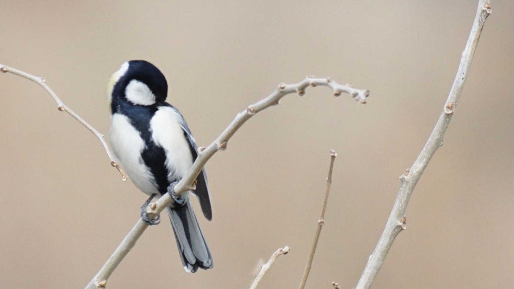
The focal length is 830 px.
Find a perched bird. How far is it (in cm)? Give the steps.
Pixel: (157, 153)
Edges: (124, 63), (203, 268)
Size in the image = sqrt((203 - 124)^2 + (268 - 63)^2) = 220 px
Actual size ≈ 12.5 cm
Distance from the camera = focal length * actual size / size in the image = 830 * 12.5 / 220 = 47.2 cm
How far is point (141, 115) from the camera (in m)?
0.47
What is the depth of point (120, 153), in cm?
47.5
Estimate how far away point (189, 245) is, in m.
0.49
